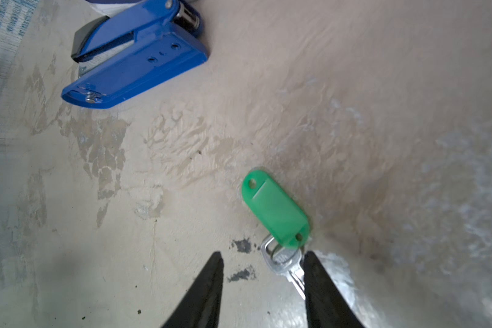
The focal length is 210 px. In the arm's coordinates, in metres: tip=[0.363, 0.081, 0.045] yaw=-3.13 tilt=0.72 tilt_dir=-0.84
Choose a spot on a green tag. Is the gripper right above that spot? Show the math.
Green tag: at (275, 211)
Spot straight below the gripper: (282, 249)
Offset right in the picture: about -0.003 m
Offset up in the picture: about 0.019 m
Picture right, in the arm's axes = (cos(yaw), sin(yaw)) = (cos(-3.13), sin(-3.13)) = (-1.000, -0.012)
Picture up, in the arm's axes = (-sin(yaw), cos(yaw)) = (0.012, -1.000)
Move = offset right * picture right + offset up * picture up = -0.003 * (-1.000, -0.012) + 0.019 * (0.012, -1.000) = (0.003, -0.019) m
Target = tip + move = (0.363, 0.081) + (0.003, -0.019) = (0.366, 0.062) m
Distance to move = sqrt(0.003^2 + (-0.019)^2) = 0.019 m
Lined up (within 0.02 m)? 0.019 < 0.02, so yes
